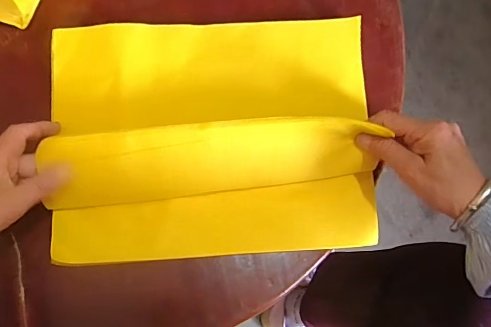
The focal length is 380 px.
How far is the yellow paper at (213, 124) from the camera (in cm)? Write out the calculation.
Endpoints: (37, 162), (376, 162)
Physical size: about 36.3 cm
Size in pixels = 376 - 37 = 339 px
Distance = focal length * physical size / size in pixels = 380 * 36.3 / 339 = 40.7 cm
